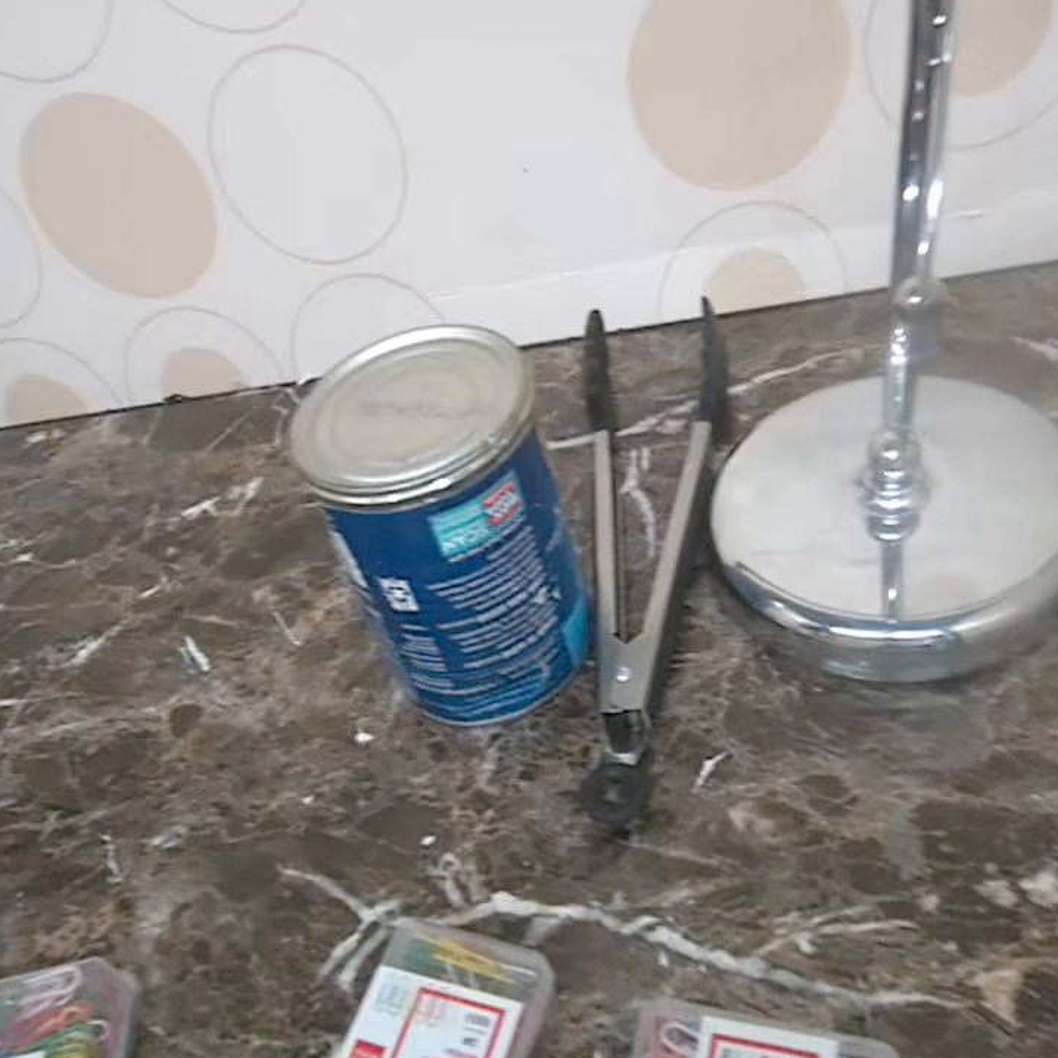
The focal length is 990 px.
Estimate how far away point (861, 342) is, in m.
0.481
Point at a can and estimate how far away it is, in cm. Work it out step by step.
Position in the image: (416, 431)
Edges: (347, 575), (554, 479)
Size in pixels = sqrt((554 - 347)^2 + (575 - 479)^2) = 228 px
Real size: about 7.5 cm
Distance from the camera = focal length * real size / size in pixels = 990 * 7.5 / 228 = 32.6 cm
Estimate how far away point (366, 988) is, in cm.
32.5
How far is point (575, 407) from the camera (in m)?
0.498
